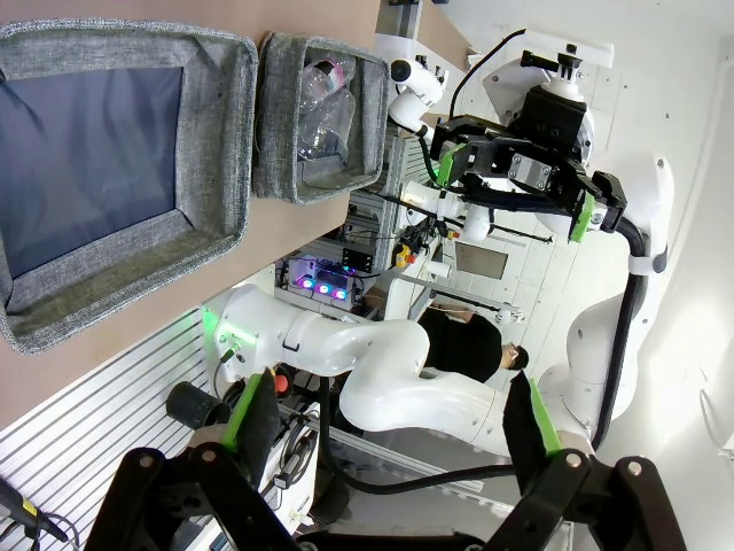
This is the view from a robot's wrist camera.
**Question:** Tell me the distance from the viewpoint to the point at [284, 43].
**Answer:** 17 in, roughly.

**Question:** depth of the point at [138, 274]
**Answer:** I'd say 14 in.

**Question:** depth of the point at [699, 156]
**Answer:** About 93 in from the camera.

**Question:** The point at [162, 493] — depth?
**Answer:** Looks like 4 in.

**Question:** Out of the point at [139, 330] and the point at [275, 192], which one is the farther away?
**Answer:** The point at [275, 192] sits farther back.

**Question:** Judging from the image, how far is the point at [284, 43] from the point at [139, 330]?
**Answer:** roughly 15 in

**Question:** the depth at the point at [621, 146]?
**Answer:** 103 in, roughly.

